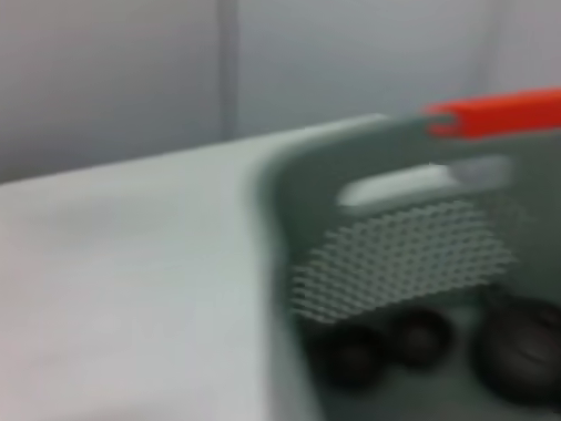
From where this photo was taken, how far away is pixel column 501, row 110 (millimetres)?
Approximately 410 millimetres
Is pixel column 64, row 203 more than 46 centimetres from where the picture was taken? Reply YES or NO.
YES
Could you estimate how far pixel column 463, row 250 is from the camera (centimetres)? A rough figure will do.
Approximately 48 centimetres
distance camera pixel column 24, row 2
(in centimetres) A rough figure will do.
Approximately 64 centimetres
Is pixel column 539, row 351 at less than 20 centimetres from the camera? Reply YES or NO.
NO
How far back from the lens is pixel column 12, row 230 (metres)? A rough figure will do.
Approximately 0.59 metres
